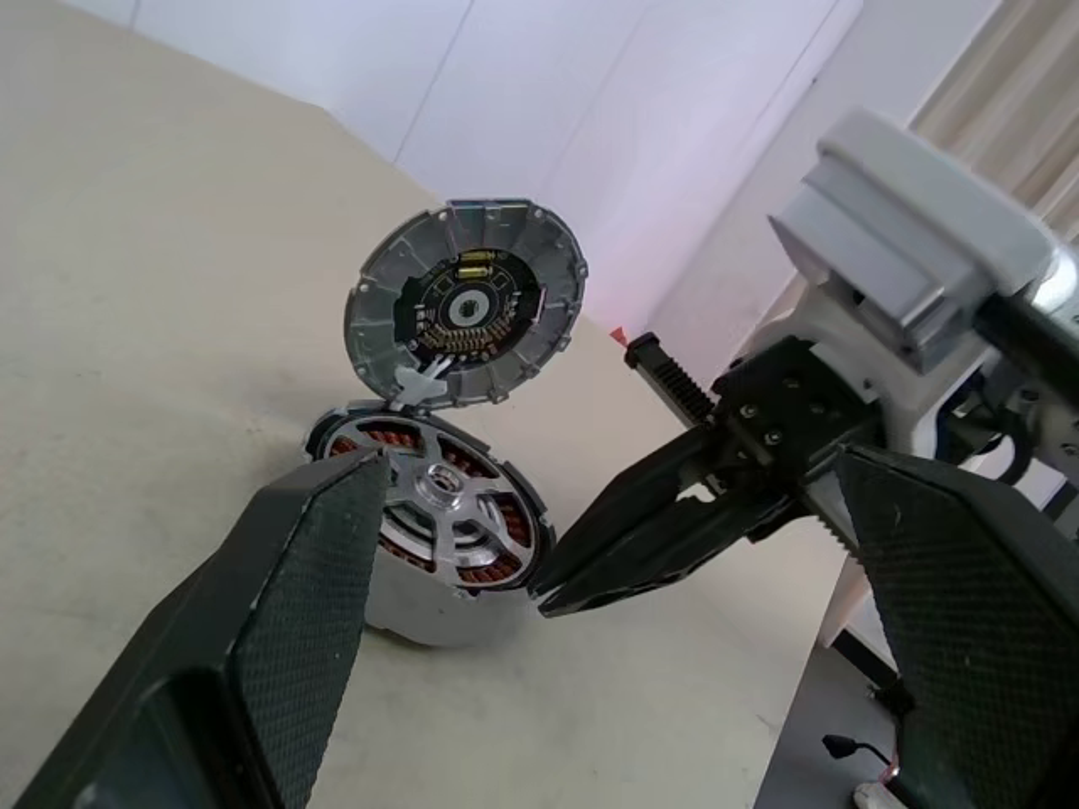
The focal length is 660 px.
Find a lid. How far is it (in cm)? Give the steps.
Position in the image: (466, 299)
Opposite edges: (345, 307), (580, 301)
Span in the image = √((580 − 345)² + (307 − 301)²) = 235 px
Real span ≈ 7.6 cm
Depth = focal length × real span / span in the image = 660 × 7.6 / 235 = 21.3 cm
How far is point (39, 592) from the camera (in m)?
0.156
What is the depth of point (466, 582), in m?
0.208
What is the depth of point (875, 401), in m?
0.175
